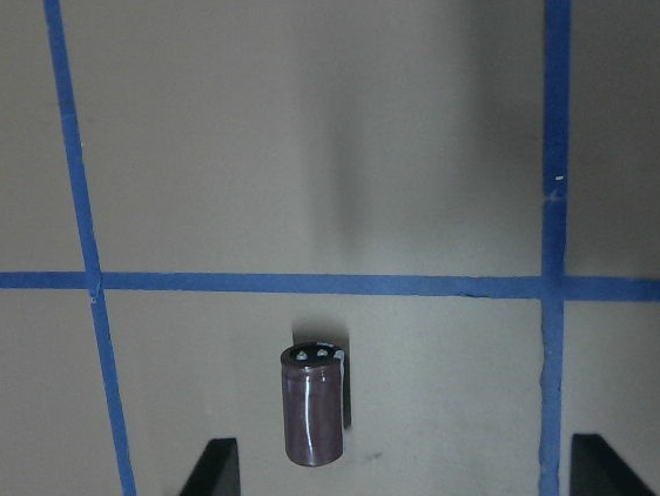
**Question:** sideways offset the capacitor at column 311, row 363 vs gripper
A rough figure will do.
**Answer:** left by 3 cm

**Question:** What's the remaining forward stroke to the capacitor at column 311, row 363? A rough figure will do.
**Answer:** 8 cm

